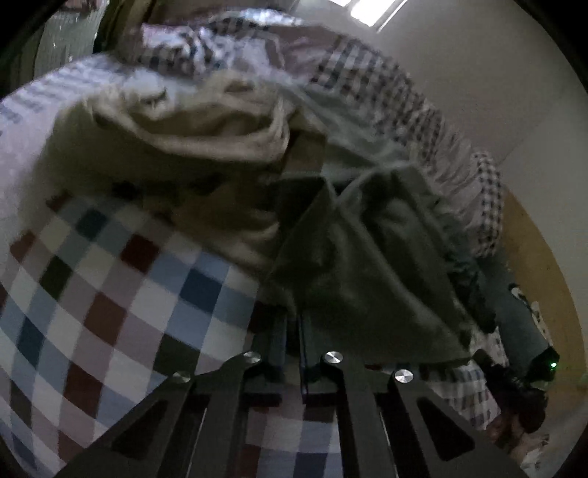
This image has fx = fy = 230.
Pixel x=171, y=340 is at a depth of 4 in.
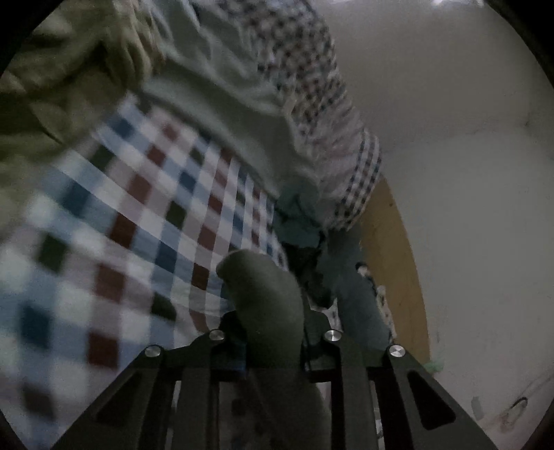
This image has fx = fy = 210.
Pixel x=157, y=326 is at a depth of 6 in.
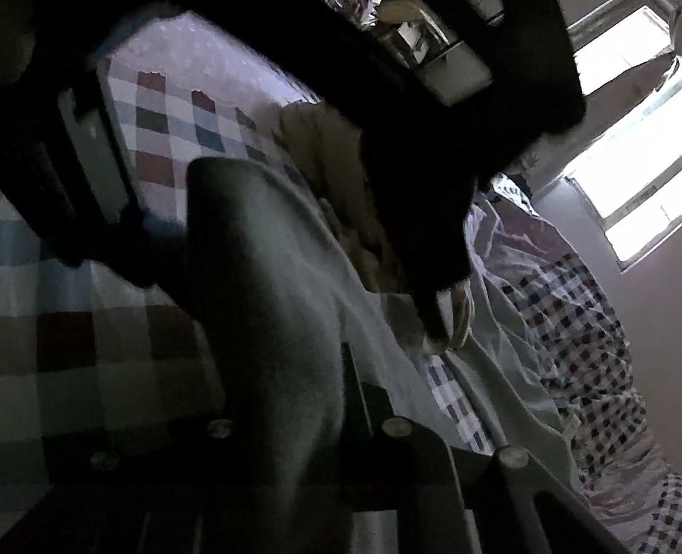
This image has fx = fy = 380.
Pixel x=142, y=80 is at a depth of 9 in.
